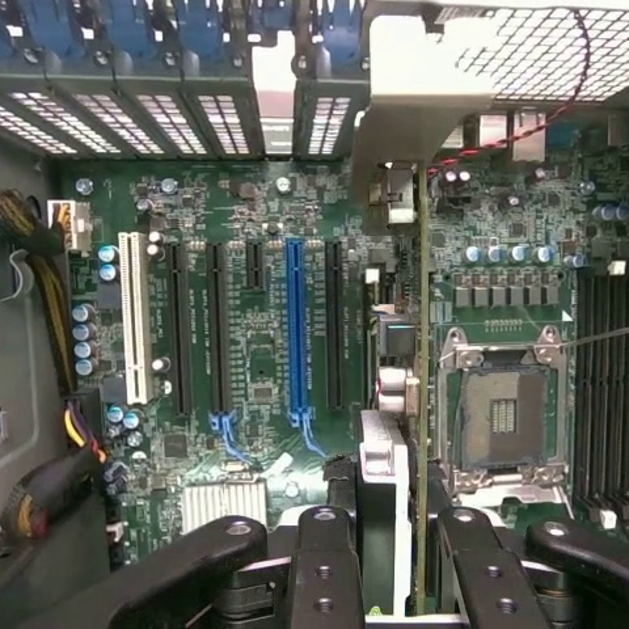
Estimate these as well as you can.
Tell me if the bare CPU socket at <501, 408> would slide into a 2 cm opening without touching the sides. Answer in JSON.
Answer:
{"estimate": false}
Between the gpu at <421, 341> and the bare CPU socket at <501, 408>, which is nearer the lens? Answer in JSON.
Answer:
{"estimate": "gpu"}
